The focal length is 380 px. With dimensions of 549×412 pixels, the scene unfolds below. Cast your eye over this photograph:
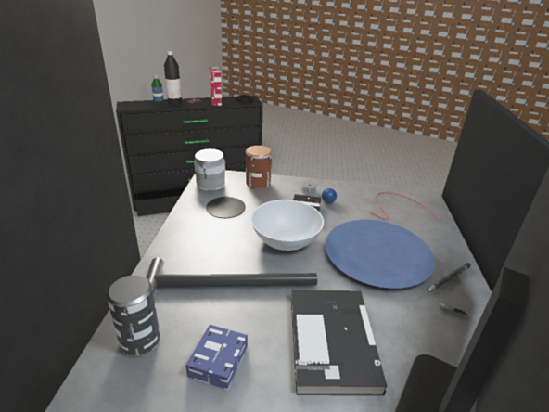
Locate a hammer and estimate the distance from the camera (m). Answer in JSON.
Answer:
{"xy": [224, 278], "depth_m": 0.762}

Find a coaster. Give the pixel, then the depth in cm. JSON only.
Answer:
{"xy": [225, 207], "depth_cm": 101.8}

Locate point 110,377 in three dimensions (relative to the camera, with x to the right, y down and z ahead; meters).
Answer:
(-0.253, 0.265, 0.603)

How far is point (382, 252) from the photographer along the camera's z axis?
880 mm

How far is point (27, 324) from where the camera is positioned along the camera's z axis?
877 mm

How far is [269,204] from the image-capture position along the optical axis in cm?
94.3

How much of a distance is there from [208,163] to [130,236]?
0.499m

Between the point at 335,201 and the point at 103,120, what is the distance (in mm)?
703

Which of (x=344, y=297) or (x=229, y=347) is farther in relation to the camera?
(x=344, y=297)

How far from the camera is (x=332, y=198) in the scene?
103.6cm

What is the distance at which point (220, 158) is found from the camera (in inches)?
41.73

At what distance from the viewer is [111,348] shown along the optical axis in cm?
64.7

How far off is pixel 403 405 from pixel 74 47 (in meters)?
1.036

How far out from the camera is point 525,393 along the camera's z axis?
0.939 feet

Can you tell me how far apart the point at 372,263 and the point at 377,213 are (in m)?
0.217

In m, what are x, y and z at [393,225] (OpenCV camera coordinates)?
(0.300, 0.050, 0.956)

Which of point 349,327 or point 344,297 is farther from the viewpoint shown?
point 344,297

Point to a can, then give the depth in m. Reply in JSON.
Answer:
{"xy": [258, 167], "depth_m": 1.069}

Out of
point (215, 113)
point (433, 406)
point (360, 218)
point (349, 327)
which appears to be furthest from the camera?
point (215, 113)

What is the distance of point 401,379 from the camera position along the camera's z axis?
614 mm
